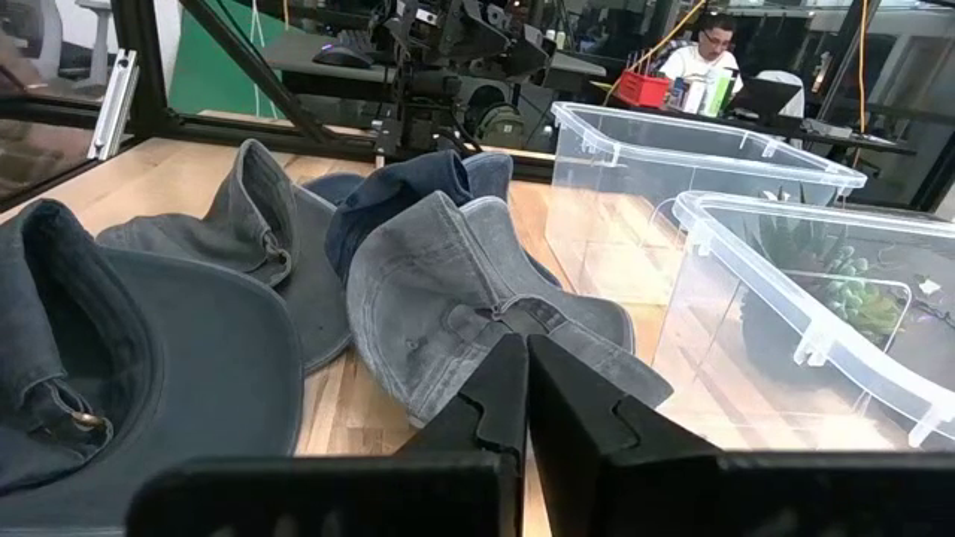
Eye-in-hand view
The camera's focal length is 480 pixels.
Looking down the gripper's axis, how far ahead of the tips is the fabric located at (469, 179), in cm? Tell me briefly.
About 25.5 centimetres, forward only.

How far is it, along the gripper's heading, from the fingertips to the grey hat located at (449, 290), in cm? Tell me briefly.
Estimated 19.8 centimetres.

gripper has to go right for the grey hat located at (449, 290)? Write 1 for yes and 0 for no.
0

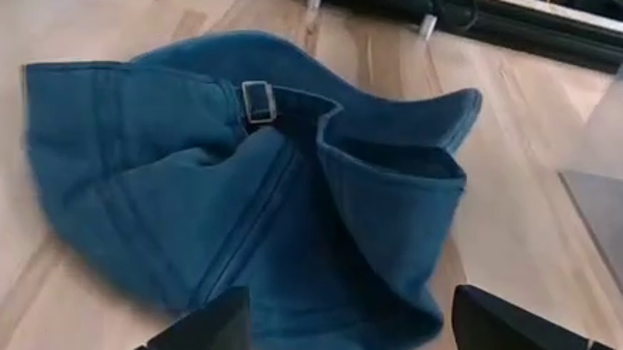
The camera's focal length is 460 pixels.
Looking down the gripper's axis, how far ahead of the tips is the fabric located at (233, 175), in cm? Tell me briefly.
About 8.9 centimetres, forward only.

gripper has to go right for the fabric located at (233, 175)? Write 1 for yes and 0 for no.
0

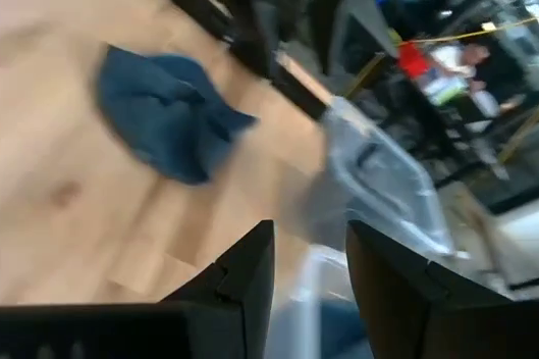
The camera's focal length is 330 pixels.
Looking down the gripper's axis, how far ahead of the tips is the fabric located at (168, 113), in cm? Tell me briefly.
About 31.7 centimetres, forward only.

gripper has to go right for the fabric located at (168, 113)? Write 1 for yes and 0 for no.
0

